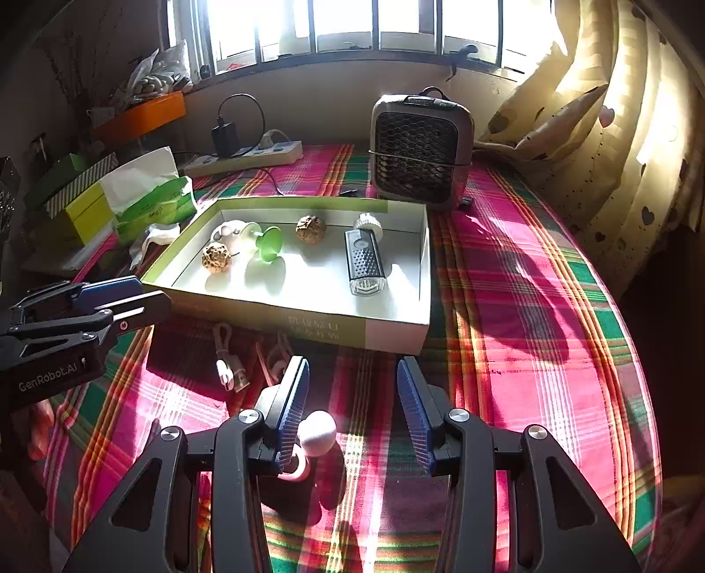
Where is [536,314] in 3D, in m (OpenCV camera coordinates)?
(0.159, 0.016, 0.193)

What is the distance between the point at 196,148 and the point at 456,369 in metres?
0.788

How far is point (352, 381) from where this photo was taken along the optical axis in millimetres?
167

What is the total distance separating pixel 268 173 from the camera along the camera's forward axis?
412 millimetres

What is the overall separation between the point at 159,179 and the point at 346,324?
36.7cm

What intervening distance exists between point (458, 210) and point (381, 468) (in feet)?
0.951

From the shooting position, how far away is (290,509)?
112 millimetres

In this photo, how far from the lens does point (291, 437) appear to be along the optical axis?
0.260ft

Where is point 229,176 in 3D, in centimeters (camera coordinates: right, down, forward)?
(-22.3, -22.1, 43.2)

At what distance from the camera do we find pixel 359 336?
0.555 feet

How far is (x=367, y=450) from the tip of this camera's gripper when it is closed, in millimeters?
52

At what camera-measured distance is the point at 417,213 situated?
0.251 metres

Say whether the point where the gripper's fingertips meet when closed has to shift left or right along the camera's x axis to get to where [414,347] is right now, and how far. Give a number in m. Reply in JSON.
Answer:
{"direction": "right", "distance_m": 0.040}

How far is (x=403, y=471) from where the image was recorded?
126 millimetres

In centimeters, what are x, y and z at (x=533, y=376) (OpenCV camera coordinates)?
(13.1, 5.7, 15.6)

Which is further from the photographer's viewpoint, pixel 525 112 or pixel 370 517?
pixel 525 112

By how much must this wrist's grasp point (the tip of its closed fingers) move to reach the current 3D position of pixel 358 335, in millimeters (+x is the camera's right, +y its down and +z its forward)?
(4, -12, 40)

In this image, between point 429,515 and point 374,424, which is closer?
point 429,515

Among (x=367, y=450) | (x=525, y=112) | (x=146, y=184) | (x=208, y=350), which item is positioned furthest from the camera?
(x=525, y=112)

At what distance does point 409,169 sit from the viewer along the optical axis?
27.1cm

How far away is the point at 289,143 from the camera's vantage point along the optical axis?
0.462m

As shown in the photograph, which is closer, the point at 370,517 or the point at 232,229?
the point at 370,517

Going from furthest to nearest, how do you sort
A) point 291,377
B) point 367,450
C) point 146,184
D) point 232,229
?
point 146,184, point 232,229, point 367,450, point 291,377

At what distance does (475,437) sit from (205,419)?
161mm

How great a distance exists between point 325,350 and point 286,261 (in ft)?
0.338

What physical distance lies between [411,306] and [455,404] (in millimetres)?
81

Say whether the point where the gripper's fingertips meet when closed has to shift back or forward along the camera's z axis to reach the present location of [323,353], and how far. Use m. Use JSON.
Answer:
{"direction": "forward", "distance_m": 0.052}
